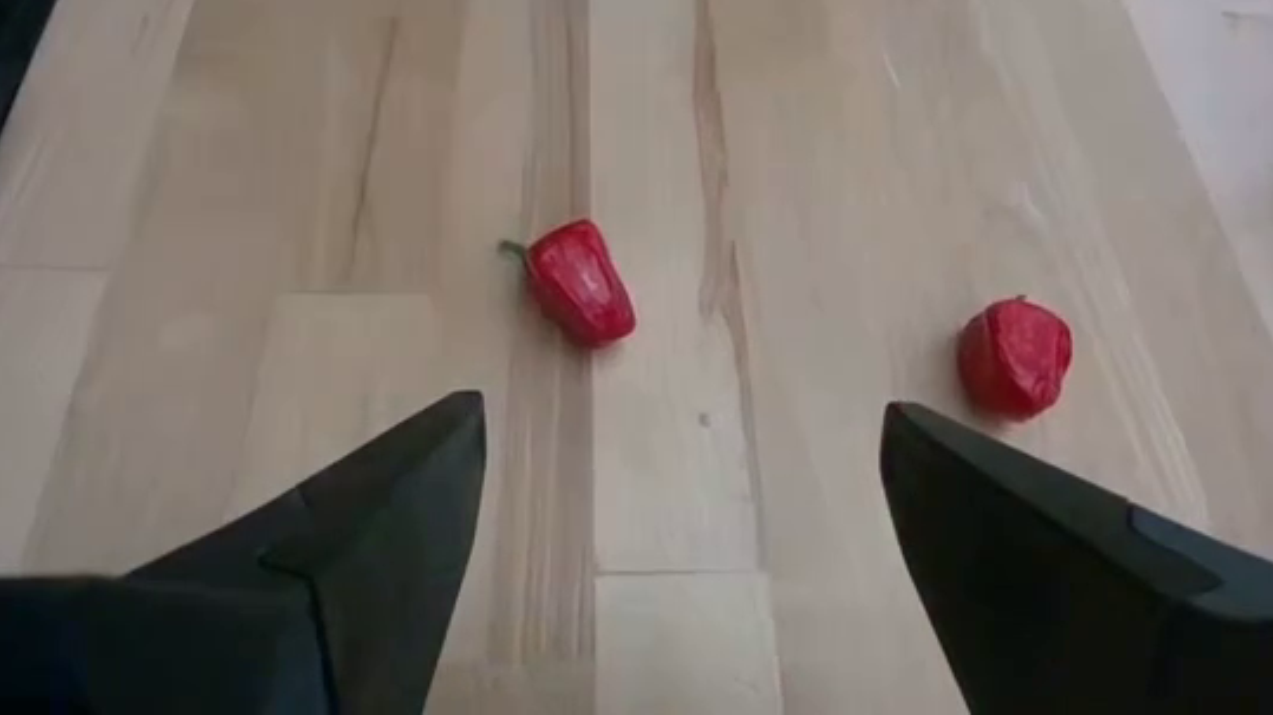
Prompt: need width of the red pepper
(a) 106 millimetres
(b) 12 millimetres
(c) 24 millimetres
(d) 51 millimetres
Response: (c)

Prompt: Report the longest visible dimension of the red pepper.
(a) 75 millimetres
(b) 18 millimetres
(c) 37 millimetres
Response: (c)

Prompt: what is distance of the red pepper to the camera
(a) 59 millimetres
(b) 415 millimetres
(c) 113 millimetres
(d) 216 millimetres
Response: (d)

